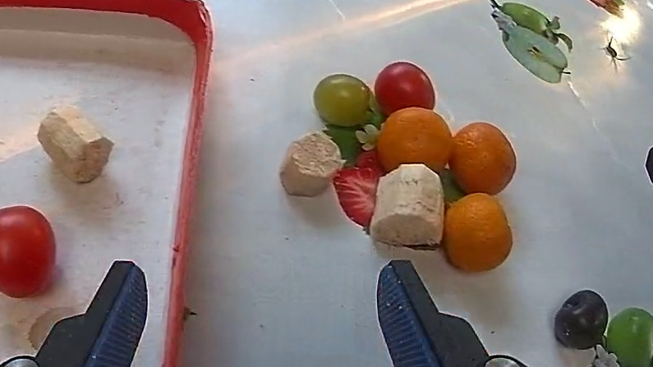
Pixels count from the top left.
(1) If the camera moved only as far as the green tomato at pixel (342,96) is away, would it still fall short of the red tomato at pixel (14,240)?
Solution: no
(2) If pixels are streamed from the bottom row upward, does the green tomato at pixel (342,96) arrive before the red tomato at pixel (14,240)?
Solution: no
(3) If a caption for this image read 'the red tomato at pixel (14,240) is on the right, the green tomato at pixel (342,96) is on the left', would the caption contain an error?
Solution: yes
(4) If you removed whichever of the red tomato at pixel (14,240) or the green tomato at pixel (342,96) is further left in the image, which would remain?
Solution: the green tomato
